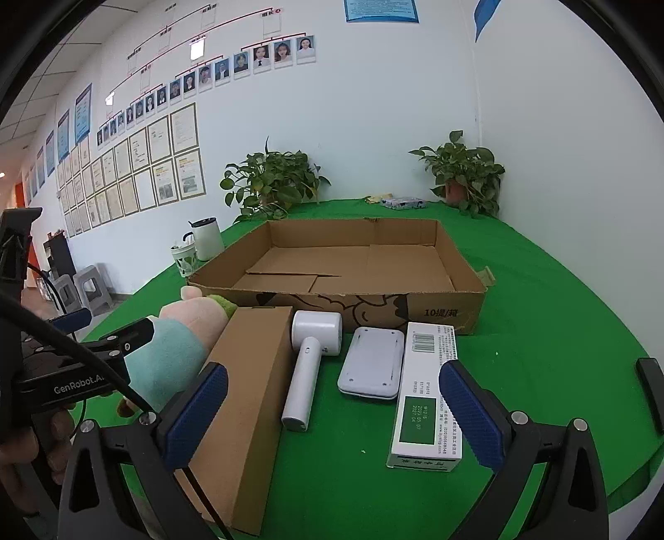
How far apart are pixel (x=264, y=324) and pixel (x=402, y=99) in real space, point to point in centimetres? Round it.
153 cm
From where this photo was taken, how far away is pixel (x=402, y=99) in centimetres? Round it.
119 cm
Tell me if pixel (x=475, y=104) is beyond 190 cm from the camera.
No
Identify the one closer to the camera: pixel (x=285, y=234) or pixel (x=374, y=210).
Pixel (x=285, y=234)
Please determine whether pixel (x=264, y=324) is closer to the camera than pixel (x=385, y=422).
No
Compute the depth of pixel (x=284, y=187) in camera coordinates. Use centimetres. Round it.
133 cm
